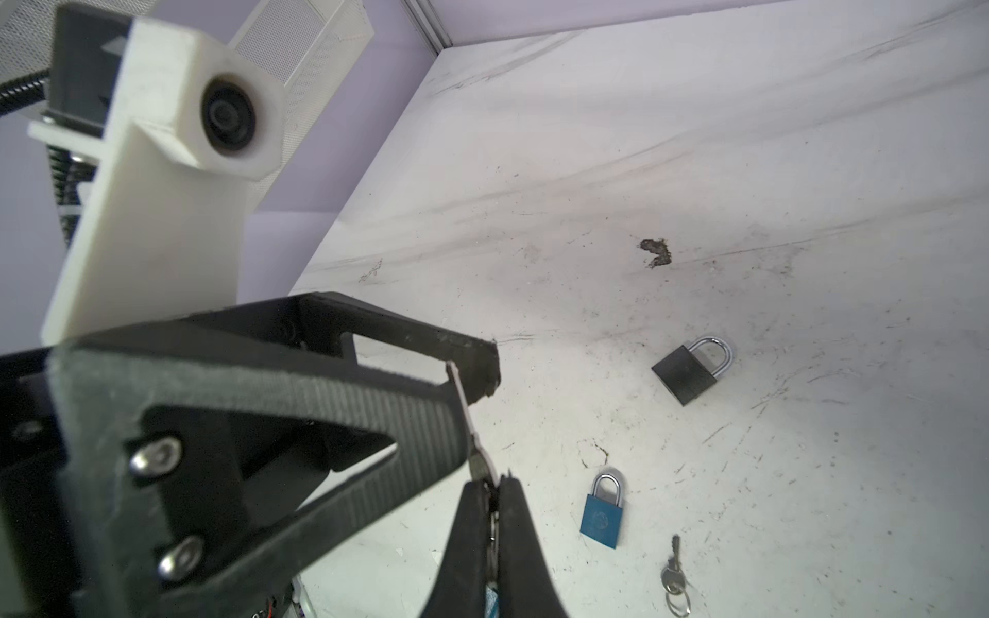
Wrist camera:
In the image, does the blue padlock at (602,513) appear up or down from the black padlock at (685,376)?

down

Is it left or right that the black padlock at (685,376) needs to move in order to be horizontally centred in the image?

left

